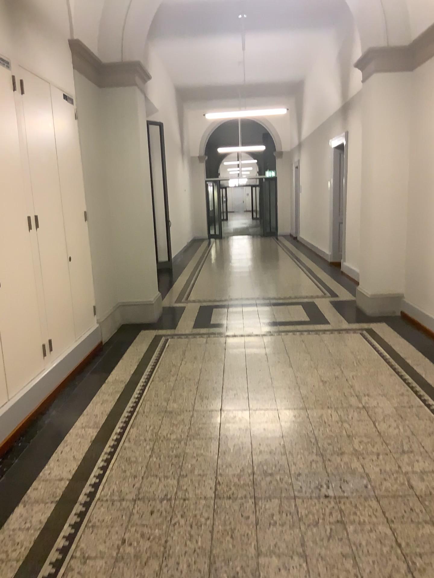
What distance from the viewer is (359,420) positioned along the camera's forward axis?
3.25 metres

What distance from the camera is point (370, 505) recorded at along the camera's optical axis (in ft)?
7.74

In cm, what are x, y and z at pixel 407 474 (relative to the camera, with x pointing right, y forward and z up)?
(104, 261, -104)

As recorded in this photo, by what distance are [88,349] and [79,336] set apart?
0.30 metres

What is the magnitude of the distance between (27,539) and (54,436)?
1018 mm

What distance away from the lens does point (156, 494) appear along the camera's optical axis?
98.5 inches

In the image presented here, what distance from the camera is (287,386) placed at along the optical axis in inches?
153

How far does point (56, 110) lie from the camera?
4.11 meters

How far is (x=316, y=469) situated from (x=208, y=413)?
38.7 inches

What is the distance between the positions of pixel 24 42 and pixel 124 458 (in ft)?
9.83

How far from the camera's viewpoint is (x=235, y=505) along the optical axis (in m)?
2.39

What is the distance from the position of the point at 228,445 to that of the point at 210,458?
189 mm

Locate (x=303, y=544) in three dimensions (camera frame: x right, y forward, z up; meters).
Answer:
(0.38, 2.11, -1.15)

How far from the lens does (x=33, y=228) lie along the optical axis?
3584mm

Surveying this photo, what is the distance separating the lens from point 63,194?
425cm

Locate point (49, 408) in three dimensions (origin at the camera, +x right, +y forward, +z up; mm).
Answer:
(-1248, 3605, -947)

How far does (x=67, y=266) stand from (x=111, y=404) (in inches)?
54.8

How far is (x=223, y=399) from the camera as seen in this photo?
3.65 metres
